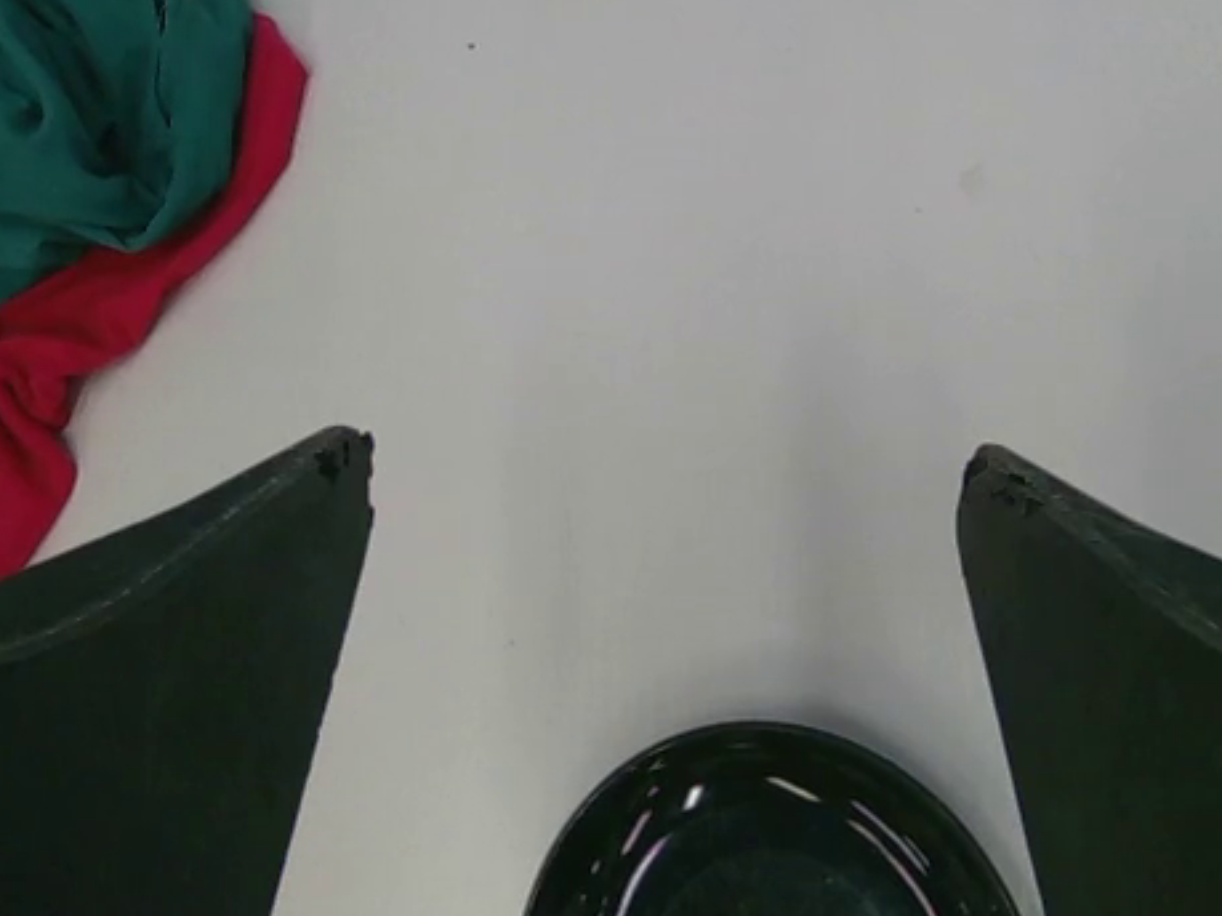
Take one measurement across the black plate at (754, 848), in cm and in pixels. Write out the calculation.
Physical span ≈ 12.2 cm
Opposite edges: (555, 850), (981, 850)
Span in pixels = 981 − 555 = 426 px
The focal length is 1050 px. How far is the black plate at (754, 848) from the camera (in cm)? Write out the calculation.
Distance = focal length × physical span ÷ span in pixels = 1050 × 12.2 ÷ 426 = 30.1 cm
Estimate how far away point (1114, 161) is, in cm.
33.8
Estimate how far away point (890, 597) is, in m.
0.32
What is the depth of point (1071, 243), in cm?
33.4
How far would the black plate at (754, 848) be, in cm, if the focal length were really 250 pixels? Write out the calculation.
Distance = focal length × physical span ÷ span in pixels = 250 × 12.2 ÷ 426 = 7.2 cm
